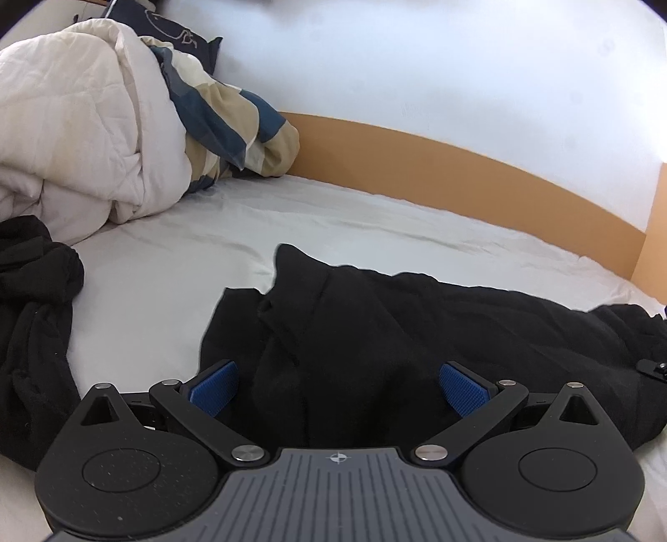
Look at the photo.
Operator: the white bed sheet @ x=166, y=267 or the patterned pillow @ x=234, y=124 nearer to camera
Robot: Should be the white bed sheet.
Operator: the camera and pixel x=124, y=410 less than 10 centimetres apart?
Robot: Yep.
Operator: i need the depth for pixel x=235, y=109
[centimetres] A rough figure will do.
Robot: 53 centimetres.
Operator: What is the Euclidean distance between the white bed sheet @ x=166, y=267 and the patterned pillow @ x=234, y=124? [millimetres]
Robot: Somewhere around 350 millimetres.
